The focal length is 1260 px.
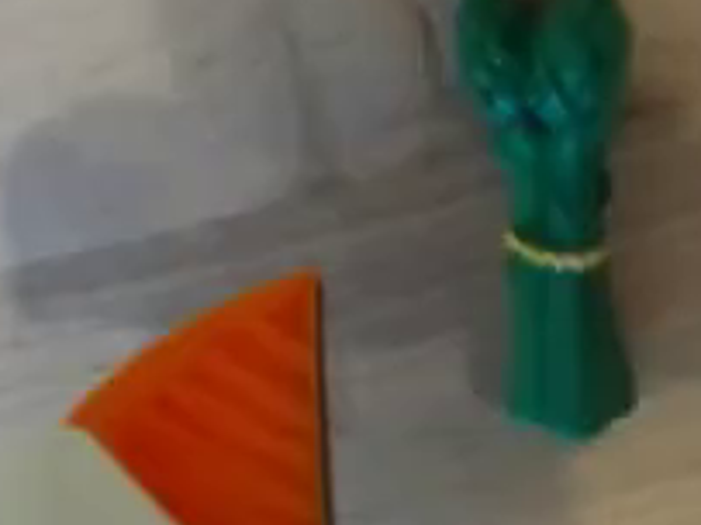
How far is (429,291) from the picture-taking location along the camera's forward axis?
25.8 cm

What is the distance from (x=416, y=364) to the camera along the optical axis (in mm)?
262

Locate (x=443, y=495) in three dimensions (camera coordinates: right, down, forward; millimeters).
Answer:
(20, 51, 272)

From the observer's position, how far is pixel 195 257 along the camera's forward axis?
0.248m

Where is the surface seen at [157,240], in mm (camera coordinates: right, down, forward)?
(-38, -4, 246)

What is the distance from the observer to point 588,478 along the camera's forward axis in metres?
0.276

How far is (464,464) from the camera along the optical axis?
0.270m

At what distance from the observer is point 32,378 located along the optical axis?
0.818ft

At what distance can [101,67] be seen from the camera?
0.770 ft

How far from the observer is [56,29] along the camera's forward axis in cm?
23.2

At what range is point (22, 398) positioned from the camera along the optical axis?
0.250m

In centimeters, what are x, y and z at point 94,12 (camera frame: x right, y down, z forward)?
(-4.7, -4.6, 23.2)

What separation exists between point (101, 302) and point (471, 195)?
7.7 centimetres
